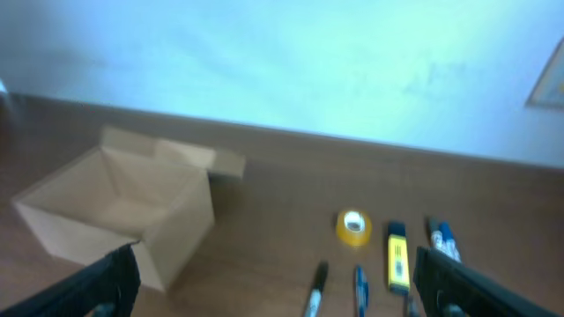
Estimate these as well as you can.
Prompt: in gripper frame, up/down to the yellow highlighter seen at (398, 269), in inches? Round it.
Response: 9 inches down.

Prompt: Tool tip moves 5.2 inches along its heading. Still short of the tape roll seen at (353, 220) afterwards? Yes or no?
Response: Yes.

Prompt: I need the approach-axis distance from the fingertips to the yellow highlighter seen at (398, 269). [inches] Round it.
Response: 9 inches.

Prompt: Tell me whether the tape roll seen at (353, 220) is left or right of the end effector.
Response: Right.

Prompt: Whether the yellow highlighter seen at (398, 269) is to the gripper's right. Yes or no?
Response: Yes.

